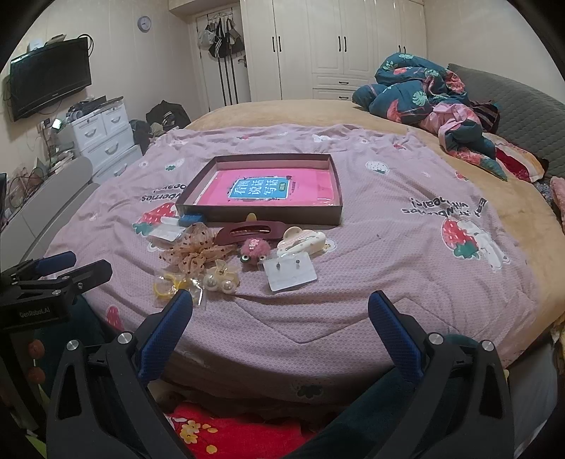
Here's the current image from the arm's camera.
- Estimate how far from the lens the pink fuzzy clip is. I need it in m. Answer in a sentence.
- From where the picture was taken, the pink fuzzy clip is about 0.289m away.
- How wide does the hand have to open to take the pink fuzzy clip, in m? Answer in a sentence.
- For the pink fuzzy clip, the width is 0.040m.
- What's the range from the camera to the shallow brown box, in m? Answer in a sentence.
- The shallow brown box is at a depth of 0.348m.
